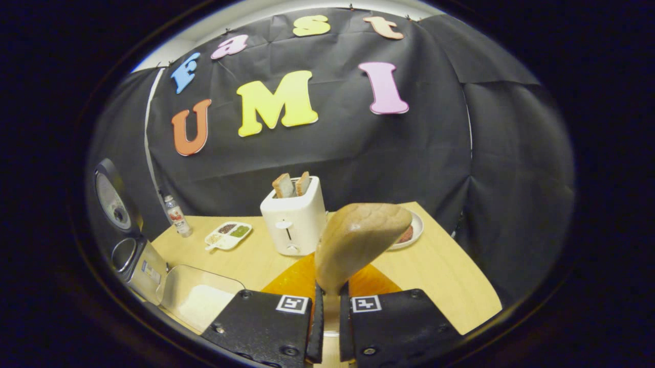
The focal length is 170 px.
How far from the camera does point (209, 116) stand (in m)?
0.562

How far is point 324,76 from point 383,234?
2.369ft

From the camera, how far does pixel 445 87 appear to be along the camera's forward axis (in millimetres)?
485

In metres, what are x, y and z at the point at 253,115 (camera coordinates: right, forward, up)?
(-0.331, 0.594, 0.353)

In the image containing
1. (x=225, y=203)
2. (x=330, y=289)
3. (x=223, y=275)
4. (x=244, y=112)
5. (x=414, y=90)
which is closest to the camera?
(x=330, y=289)

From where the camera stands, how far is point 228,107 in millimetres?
560

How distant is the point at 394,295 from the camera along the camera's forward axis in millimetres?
65

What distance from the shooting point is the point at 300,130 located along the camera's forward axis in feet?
1.998

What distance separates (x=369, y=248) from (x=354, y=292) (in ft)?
0.146

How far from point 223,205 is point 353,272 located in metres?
0.824

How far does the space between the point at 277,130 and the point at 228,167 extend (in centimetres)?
29.7

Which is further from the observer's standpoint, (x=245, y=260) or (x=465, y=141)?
(x=465, y=141)

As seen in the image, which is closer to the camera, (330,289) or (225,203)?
(330,289)

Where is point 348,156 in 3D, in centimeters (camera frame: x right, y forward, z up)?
(7.6, 62.7, 13.6)

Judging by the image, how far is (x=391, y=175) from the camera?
64.6 cm

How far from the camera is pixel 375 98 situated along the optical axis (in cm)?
54.3

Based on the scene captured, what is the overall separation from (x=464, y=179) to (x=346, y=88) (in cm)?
74.7

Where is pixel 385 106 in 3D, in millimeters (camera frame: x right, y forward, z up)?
(222, 546, 361)

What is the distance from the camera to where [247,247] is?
1.400 feet

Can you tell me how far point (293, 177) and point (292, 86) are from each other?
0.448 metres

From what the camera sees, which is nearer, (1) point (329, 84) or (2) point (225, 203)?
(1) point (329, 84)

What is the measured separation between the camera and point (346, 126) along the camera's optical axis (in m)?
0.592

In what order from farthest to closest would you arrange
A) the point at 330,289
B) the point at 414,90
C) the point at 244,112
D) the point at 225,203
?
the point at 225,203 > the point at 244,112 > the point at 414,90 > the point at 330,289
